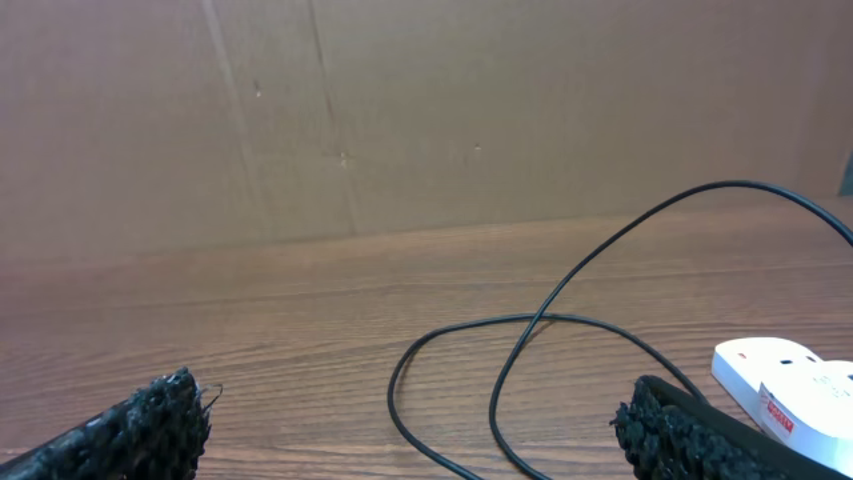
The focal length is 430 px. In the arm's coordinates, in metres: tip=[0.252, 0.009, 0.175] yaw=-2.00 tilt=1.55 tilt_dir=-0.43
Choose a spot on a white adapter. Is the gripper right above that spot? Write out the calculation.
White adapter: pixel (789, 387)
Spot straight below the gripper: below the image
Error right in the image: about 0.196 m
Error up in the image: about 0.117 m
Image right, in the arm's axes = (cos(yaw), sin(yaw)) = (cos(-2.00), sin(-2.00)) = (-0.416, -0.909)
Image up, in the arm's axes = (-sin(yaw), cos(yaw)) = (0.909, -0.416)
Move = error right * image right + error up * image up = 0.196 * (-0.416, -0.909) + 0.117 * (0.909, -0.416) = (0.025, -0.227) m
Goal = tip + move = (0.252, 0.009) + (0.025, -0.227) = (0.277, -0.218) m
Distance to move = sqrt(0.025^2 + (-0.227)^2) = 0.228 m
Lined up (within 0.02 m)? 0.228 >= 0.02, so no
